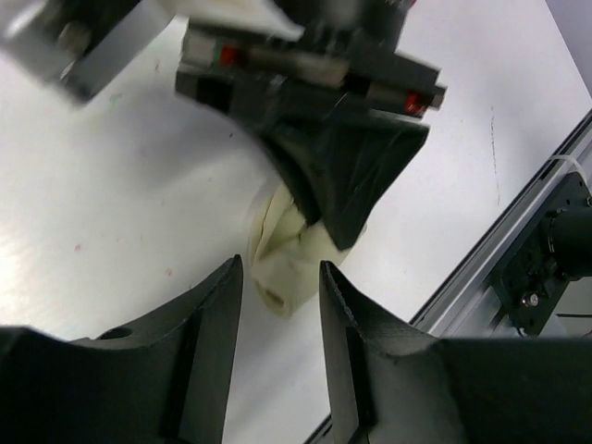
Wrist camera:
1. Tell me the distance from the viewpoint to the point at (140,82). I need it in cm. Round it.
19cm
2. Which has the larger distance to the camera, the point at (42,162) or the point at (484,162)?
The point at (484,162)
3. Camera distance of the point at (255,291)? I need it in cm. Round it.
20cm
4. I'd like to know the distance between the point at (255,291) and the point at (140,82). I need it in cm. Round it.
13cm
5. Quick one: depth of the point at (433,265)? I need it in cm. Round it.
28cm
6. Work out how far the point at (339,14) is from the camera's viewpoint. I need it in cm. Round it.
12cm
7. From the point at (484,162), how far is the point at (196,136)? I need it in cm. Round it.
26cm
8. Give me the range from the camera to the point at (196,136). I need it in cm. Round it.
21cm
